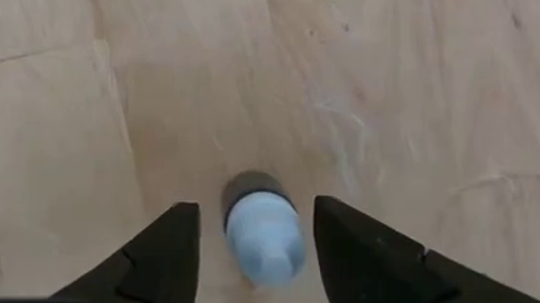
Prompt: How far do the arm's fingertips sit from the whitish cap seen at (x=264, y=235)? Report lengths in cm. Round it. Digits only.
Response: 2

